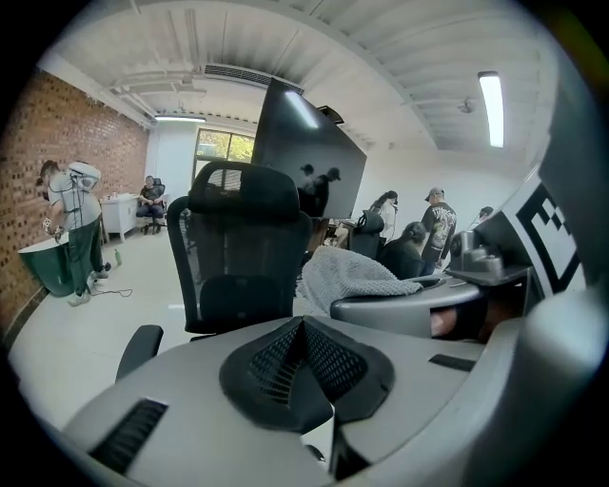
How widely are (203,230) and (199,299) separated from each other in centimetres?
23.8

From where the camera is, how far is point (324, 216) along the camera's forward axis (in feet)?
3.472

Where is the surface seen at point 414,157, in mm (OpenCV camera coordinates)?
(2422, -1850, 2447)

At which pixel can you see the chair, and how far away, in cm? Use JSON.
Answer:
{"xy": [238, 257], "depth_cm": 46.0}

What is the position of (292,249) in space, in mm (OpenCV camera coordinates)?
(-45, 33, 537)

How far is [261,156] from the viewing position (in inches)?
23.00

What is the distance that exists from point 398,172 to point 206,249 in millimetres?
3760

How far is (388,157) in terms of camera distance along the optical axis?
115.36 inches

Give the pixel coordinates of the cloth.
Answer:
[352, 277]

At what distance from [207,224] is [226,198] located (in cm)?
9.9

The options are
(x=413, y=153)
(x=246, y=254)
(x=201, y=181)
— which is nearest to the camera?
(x=201, y=181)

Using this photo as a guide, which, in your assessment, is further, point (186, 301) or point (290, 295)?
point (290, 295)

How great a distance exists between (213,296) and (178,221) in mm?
274

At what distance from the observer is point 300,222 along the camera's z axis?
1.699 ft

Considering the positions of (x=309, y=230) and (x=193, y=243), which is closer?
(x=193, y=243)

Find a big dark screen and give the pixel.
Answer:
(310, 143)

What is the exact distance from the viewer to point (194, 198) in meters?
0.342

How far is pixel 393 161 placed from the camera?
111.86 inches

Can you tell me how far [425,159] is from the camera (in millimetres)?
2252

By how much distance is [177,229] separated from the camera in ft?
1.148
